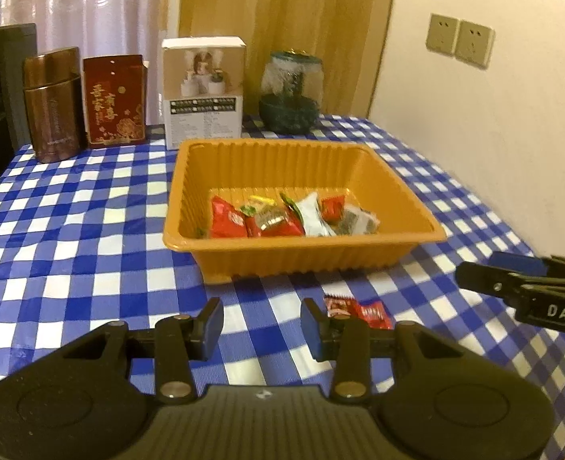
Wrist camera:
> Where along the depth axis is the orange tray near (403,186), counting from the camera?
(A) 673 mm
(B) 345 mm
B
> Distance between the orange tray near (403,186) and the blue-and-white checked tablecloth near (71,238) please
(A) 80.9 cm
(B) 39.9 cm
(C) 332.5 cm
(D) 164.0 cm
B
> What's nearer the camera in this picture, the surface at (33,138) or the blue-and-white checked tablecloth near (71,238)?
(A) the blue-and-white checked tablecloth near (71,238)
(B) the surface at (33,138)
A
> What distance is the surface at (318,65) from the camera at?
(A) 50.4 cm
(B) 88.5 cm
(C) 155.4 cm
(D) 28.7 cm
A
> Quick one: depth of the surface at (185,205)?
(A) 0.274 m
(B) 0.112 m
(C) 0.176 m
A
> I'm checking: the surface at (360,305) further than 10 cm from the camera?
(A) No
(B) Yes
B
